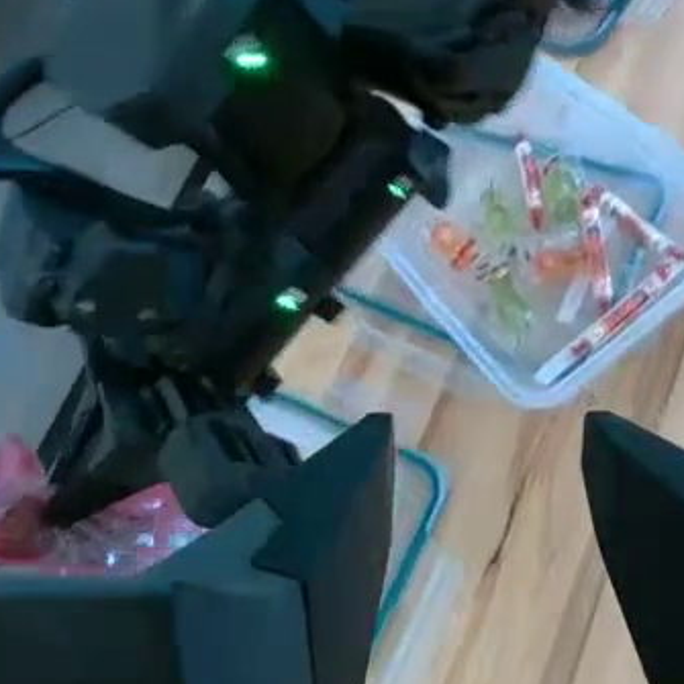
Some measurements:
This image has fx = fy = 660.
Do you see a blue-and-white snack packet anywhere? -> No
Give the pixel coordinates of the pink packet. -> <37, 531>
